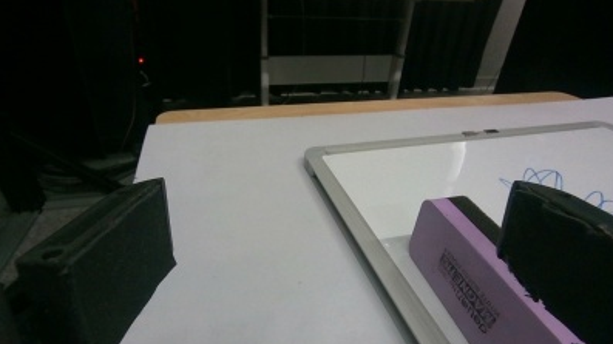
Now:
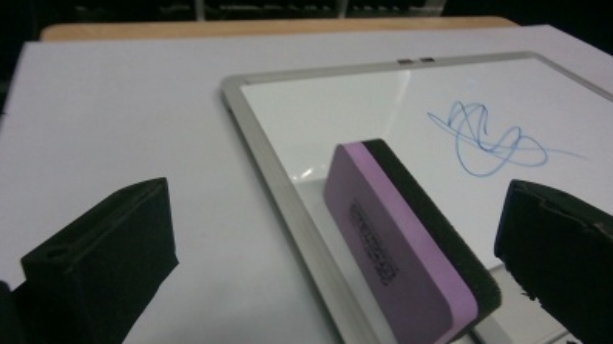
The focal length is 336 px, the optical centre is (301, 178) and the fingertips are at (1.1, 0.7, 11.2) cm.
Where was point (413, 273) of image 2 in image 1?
[516, 315]
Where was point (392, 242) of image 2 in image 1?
[490, 287]
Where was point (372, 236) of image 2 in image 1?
[467, 284]
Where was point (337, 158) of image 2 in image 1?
[423, 212]
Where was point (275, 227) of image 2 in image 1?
[364, 278]
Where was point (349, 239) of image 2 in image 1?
[439, 290]
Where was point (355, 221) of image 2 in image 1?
[446, 270]
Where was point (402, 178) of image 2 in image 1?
[490, 228]
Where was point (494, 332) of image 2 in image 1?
out of view
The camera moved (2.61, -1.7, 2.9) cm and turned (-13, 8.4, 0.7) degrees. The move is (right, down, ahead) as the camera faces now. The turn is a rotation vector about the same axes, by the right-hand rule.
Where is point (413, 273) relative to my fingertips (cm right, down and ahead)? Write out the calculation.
In image 1: (516, 315)
Lens distortion: small
Corrected for the turn = (516, 315) rotated by (13, -8.4, -0.7) degrees = (443, 224)
Disparity in y = 224 - 273 = -49 px
Pixels from centre = 224 - 178 = 46 px
Depth = (focal length × move down - pixels from centre × move ahead) / disparity = (336 × (-1.7) - 46 × 2.9) / (-49) = (-571.2 - 133.4) / (-49) = -704.6 / (-49) = 14.4 cm
Right of the camera = (x - centre x) × depth / focal length = (413 - 301) × 14.4 / 336 = 4.8 cm
Down from the camera = (y - centre y) × depth / focal length = (273 - 178) × 14.4 / 336 = 4.1 cm
Offset = (right, down, depth) - fingertips = (4.8, 4.1, 14.4) - (1.1, 0.7, 11.2) = (3.7, 3.4, 3.2) cm
Between the fingers? no
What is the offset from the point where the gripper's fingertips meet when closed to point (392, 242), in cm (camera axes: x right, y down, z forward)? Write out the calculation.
In image 1: (490, 287)
Lens distortion: small
Corrected for the turn = (490, 287) rotated by (13, -8.4, -0.7) degrees = (424, 201)
Disparity in y = 201 - 242 = -41 px
Pixels from centre = 201 - 178 = 23 px
Depth = (focal length × move down - pixels from centre × move ahead) / disparity = (336 × (-1.7) - 23 × 2.9) / (-41) = (-571.2 - 66.7) / (-41) = -637.9 / (-41) = 15.6 cm
Right of the camera = (x - centre x) × depth / focal length = (392 - 301) × 15.6 / 336 = 4.2 cm
Down from the camera = (y - centre y) × depth / focal length = (242 - 178) × 15.6 / 336 = 3.0 cm
Offset = (right, down, depth) - fingertips = (4.2, 3.0, 15.6) - (1.1, 0.7, 11.2) = (3.1, 2.3, 4.4) cm
Between the fingers? no
